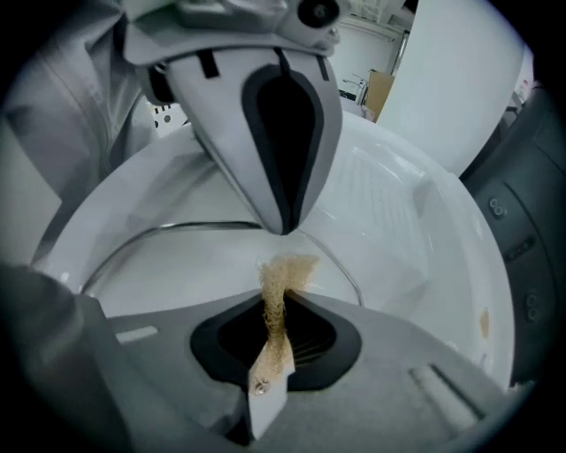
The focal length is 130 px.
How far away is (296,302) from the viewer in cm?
8.4

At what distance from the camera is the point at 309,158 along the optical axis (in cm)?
6.9

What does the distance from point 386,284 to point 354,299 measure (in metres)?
0.05

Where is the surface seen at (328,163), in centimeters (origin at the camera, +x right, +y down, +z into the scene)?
(3.1, -3.9, 7.8)

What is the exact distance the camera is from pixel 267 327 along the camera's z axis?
0.271ft

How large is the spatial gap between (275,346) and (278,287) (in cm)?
4.6

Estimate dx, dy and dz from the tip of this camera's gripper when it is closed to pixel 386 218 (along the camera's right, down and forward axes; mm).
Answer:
(147, -61, 43)

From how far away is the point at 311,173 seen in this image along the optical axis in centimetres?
7.5

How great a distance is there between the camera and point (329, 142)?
0.235ft

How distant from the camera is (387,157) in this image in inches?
7.91

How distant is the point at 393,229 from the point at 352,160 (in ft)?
0.41

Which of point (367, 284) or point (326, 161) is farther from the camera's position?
point (367, 284)

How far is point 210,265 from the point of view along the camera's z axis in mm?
162

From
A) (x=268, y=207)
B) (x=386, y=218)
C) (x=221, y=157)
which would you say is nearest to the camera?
(x=221, y=157)

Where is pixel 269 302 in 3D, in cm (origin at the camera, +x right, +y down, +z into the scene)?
(-0.8, 5.9, 9.1)

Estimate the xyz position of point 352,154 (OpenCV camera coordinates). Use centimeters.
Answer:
(12.3, -11.9, 19.7)

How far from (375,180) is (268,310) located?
0.747ft

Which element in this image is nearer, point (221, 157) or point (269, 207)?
point (221, 157)

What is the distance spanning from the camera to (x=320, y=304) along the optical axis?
76 mm

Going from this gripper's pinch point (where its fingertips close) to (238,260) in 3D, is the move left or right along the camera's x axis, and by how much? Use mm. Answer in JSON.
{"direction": "left", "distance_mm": 48}

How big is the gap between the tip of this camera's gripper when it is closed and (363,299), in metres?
0.16

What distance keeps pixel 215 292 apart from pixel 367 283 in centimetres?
20.6

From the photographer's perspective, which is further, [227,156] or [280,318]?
[280,318]

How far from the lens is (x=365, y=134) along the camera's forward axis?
202 mm

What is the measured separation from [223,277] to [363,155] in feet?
0.98

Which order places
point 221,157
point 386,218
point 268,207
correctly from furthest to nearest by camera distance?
point 386,218 > point 268,207 > point 221,157

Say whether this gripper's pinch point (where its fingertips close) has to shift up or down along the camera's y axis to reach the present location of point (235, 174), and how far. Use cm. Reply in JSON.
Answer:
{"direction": "up", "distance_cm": 7.5}
